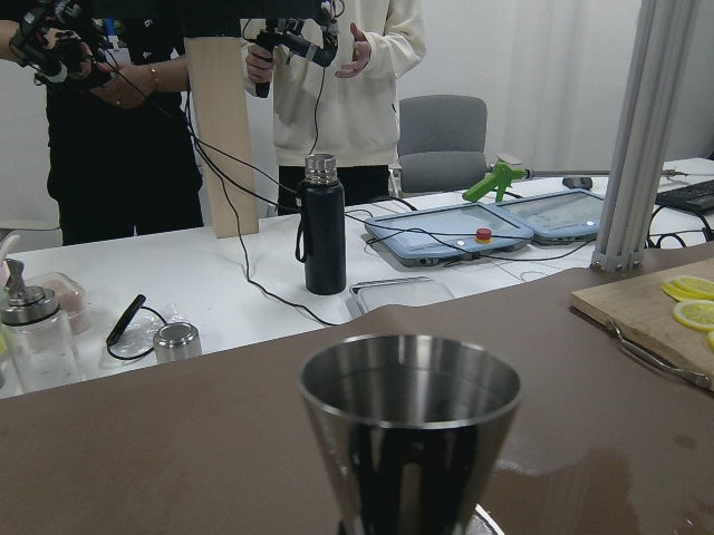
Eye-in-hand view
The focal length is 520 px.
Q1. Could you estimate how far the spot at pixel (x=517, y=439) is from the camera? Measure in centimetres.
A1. 42.2

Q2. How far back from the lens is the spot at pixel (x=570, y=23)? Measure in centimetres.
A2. 242.9

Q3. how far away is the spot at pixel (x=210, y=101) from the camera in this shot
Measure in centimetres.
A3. 99.6

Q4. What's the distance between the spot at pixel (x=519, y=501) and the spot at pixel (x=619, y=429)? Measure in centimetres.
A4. 12.6

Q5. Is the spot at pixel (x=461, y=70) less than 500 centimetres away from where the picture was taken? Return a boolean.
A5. true

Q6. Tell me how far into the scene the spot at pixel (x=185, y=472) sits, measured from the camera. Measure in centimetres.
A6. 39.3

